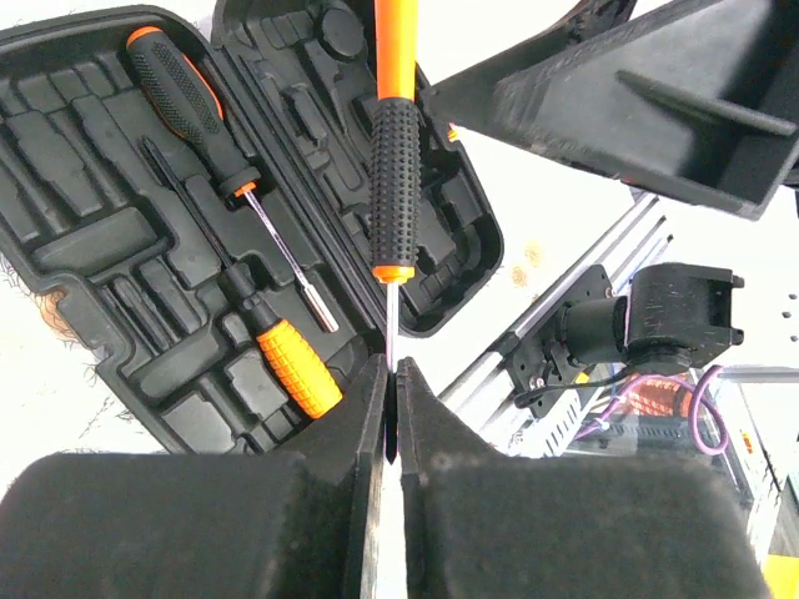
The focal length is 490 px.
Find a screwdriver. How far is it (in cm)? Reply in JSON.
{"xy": [395, 187], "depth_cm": 12.0}
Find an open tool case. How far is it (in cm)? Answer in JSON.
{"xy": [75, 237], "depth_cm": 23.9}
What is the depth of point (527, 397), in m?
0.433
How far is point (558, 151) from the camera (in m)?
0.135
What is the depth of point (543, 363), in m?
0.459
